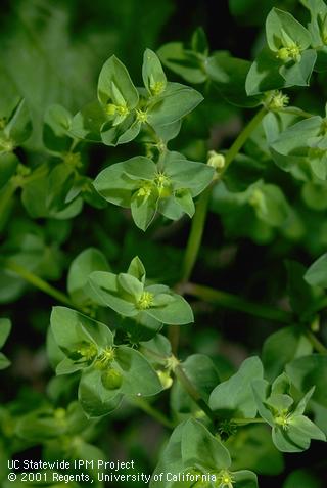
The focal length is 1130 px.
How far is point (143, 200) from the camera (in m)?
0.19
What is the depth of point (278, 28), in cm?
18.7
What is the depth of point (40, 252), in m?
0.24
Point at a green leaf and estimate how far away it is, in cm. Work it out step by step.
Position in the image: (124, 179)
Edge pixels: (100, 193), (152, 162)
Size in pixels = √((152 − 100)² + (193 − 162)²) = 61 px
Actual size ≈ 1.0 cm
Distance from the camera = focal length × actual size ÷ size in pixels = 1130 × 1.0 ÷ 61 = 18.5 cm
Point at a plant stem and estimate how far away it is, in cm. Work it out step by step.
Position in the image: (203, 211)
Edge pixels: (173, 352), (263, 106)
Size in pixels = √((263 − 173)² + (352 − 106)²) = 262 px
Actual size ≈ 5.0 cm
Distance from the camera = focal length × actual size ÷ size in pixels = 1130 × 5.0 ÷ 262 = 21.6 cm
